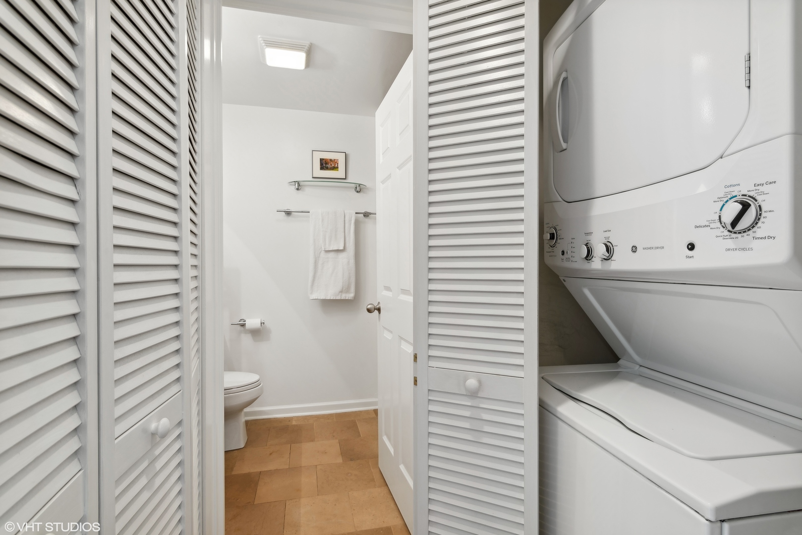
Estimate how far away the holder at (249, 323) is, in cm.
288.4
